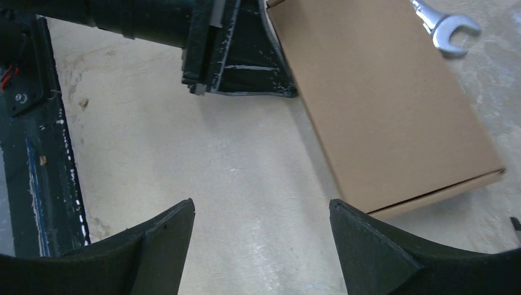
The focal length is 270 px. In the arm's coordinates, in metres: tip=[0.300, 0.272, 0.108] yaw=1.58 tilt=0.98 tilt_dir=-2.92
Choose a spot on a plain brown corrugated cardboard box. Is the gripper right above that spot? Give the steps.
Plain brown corrugated cardboard box: pixel (411, 155)
Going straight down, the gripper lands at: (295, 193)
Gap right in the picture: about 0.085 m
Gap up in the picture: about 0.026 m
Picture right, in the arm's axes = (cos(yaw), sin(yaw)) = (cos(1.58), sin(1.58)) = (-0.009, 1.000)
Picture up, in the arm's axes = (-sin(yaw), cos(yaw)) = (-1.000, -0.009)
Move = gap right * picture right + gap up * picture up = 0.085 * (-0.009, 1.000) + 0.026 * (-1.000, -0.009) = (-0.027, 0.085) m
New position = tip + move = (0.300, 0.272) + (-0.027, 0.085) = (0.273, 0.357) m
Distance to move = sqrt((-0.027)^2 + 0.085^2) = 0.089 m
Lined up (within 0.02 m)? 0.089 >= 0.02, so no
